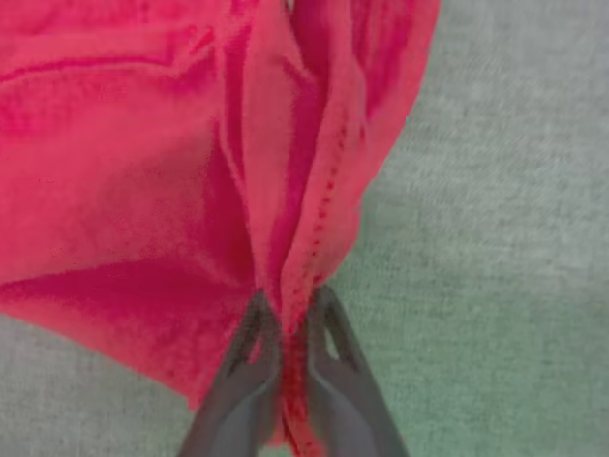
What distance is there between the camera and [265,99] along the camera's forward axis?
97 millimetres

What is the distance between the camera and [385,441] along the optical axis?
64 mm

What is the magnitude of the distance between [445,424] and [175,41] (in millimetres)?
114

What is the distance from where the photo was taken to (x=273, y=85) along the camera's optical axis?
0.318 ft

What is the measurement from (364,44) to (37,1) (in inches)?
3.10

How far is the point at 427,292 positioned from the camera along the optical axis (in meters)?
0.121

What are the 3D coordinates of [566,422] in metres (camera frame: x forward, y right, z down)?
(0.121, 0.064, 0.048)

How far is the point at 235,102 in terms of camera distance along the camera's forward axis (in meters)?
0.102

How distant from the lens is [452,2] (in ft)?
0.391

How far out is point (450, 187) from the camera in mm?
121

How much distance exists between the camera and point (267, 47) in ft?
0.314

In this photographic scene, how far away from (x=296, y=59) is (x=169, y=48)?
3.2 cm

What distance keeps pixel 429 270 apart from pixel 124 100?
3.32 inches

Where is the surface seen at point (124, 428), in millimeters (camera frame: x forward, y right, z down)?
(130, -49, 55)

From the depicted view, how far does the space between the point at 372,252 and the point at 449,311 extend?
24 mm

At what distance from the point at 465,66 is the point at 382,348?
0.073 m

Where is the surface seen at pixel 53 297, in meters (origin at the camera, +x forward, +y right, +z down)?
(0.116, -0.062, 0.017)

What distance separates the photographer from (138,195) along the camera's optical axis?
0.109 meters
